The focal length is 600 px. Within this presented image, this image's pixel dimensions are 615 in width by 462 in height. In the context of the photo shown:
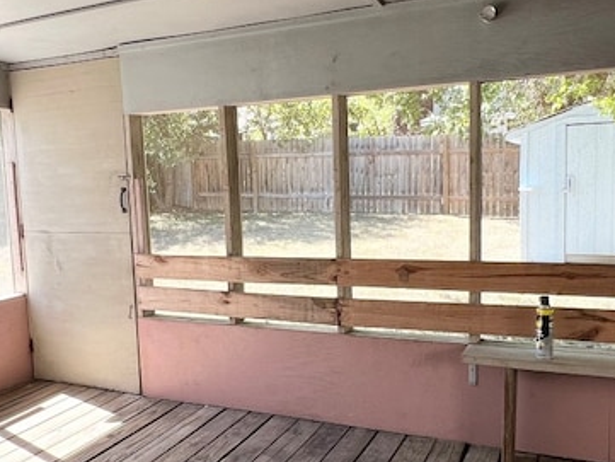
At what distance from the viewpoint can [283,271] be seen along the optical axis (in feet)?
12.1

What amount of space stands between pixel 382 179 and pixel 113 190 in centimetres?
188

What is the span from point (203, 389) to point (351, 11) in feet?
8.26

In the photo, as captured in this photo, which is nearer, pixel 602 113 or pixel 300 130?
pixel 602 113

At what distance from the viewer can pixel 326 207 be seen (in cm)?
361

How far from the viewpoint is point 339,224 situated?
3544mm

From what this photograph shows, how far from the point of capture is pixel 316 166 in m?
3.62

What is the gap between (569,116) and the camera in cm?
313

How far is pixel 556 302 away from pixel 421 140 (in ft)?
3.65

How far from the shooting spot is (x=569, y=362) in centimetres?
291

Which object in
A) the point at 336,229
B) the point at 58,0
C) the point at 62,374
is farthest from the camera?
the point at 62,374

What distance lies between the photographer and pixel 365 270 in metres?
3.49

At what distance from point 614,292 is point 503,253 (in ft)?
1.78

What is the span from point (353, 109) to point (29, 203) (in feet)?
8.38

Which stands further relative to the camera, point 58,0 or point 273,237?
point 273,237

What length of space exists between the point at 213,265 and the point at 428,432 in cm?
165

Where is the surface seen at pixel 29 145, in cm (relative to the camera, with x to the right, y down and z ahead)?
(-205, -63, 434)

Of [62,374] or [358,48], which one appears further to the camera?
[62,374]

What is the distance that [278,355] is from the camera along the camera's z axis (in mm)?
3731

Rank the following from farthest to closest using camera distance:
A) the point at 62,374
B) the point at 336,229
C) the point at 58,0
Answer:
the point at 62,374 > the point at 336,229 > the point at 58,0

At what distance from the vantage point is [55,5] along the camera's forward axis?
10.0 feet

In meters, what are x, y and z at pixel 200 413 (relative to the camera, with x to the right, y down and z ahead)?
(-0.70, 1.18, 3.81)

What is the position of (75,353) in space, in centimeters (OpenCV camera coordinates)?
(-173, 92, 436)
